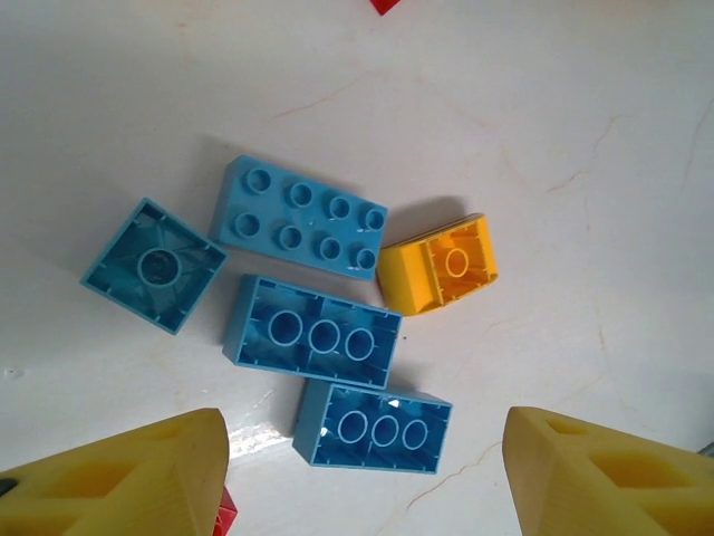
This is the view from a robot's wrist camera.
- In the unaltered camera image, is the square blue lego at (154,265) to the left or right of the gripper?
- Left.
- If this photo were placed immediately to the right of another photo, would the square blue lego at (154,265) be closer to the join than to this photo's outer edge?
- Yes.
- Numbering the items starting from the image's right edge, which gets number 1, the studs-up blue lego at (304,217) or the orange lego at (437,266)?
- The orange lego.
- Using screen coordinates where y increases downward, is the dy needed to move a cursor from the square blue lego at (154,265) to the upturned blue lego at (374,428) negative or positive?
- Positive.
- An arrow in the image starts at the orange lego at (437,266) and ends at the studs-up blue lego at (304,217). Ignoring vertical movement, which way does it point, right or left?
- Left.
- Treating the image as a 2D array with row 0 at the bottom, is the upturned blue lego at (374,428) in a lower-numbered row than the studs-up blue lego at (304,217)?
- Yes.
